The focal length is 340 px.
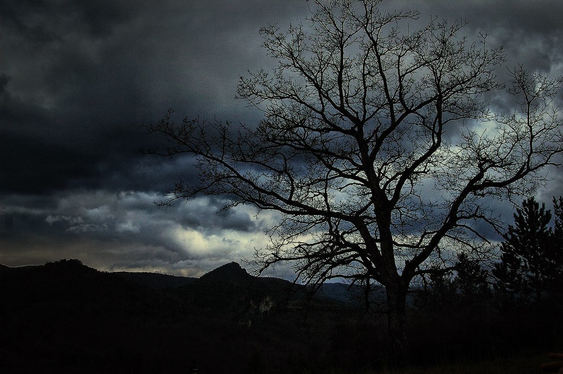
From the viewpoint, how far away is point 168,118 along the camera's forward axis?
34.2ft

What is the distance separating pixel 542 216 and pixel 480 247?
25.8 m

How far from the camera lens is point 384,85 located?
11.1 metres

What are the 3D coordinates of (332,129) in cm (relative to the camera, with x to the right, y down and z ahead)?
(175, -199, 1169)

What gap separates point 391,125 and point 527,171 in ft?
14.7

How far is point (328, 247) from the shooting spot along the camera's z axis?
10.5 m

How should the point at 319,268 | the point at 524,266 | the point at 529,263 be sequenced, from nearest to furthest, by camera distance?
the point at 319,268 < the point at 524,266 < the point at 529,263

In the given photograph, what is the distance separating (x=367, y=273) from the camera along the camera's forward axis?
10.4 metres

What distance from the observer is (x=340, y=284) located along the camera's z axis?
35.6 ft

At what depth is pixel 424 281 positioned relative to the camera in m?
10.6

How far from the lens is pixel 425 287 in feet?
34.2

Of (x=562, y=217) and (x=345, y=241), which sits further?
(x=562, y=217)

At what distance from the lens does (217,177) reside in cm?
1078

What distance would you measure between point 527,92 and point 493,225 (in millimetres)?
4746

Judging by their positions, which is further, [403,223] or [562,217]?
[562,217]

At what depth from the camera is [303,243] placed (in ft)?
35.1

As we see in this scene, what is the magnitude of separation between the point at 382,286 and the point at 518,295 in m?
25.1

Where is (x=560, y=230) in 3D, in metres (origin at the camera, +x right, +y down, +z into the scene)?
(21.86, 3.44, 26.52)

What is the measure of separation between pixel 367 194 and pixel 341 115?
2.90m

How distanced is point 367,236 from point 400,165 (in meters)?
2.76

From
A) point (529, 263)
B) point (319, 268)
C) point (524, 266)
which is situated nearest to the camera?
point (319, 268)

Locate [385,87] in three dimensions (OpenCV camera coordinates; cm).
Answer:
(341, -328, 1111)
